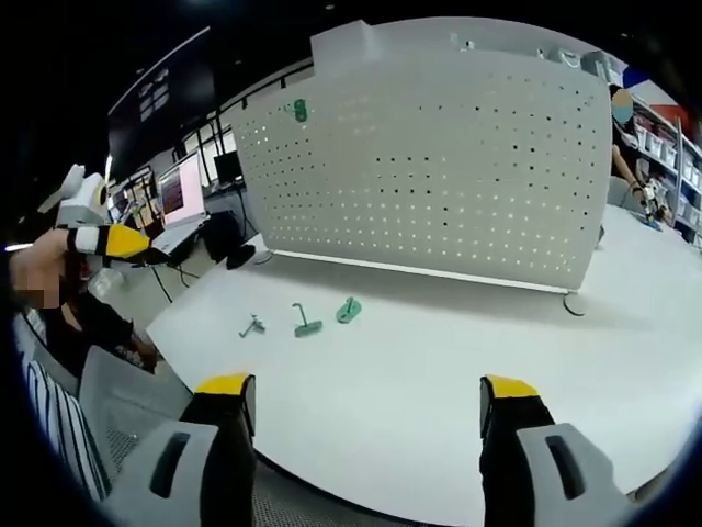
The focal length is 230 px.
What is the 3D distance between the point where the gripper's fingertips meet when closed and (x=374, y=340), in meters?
0.184

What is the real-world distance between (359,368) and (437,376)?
9.6cm

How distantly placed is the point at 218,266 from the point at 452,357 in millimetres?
633

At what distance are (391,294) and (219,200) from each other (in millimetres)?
2868

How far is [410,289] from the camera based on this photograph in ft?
1.271

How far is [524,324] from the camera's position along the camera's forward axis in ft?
0.908

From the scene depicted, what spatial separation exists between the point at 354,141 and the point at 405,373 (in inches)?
13.47

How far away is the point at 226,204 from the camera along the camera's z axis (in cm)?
237.5

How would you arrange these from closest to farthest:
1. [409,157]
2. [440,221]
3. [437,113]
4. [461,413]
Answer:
[461,413], [437,113], [409,157], [440,221]

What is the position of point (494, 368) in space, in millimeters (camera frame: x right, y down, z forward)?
(158, 120, 235)

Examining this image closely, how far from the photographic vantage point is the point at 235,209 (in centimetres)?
236.2

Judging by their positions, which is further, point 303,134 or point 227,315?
point 227,315

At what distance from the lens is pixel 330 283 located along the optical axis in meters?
0.433

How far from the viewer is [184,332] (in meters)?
0.357

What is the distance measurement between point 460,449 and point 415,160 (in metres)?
0.368

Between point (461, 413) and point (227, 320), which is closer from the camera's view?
point (461, 413)

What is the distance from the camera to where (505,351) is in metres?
0.249

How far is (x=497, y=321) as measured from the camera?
0.966 feet

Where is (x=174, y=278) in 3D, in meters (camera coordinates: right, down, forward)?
(-2.382, 0.102, 2.185)

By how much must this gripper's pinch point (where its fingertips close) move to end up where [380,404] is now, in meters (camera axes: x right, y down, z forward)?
(0.005, 0.094, 0.099)

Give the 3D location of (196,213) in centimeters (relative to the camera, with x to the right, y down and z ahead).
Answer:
(-58.3, -19.6, 63.3)

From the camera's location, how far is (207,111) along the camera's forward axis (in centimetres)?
42.0

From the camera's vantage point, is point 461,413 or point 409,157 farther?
point 409,157

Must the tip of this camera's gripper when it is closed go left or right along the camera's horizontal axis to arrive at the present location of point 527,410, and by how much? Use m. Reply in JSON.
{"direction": "right", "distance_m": 0.050}

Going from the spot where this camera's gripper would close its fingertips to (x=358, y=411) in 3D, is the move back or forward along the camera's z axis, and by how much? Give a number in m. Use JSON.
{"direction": "forward", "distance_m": 0.095}

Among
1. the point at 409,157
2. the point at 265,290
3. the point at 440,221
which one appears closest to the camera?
the point at 409,157
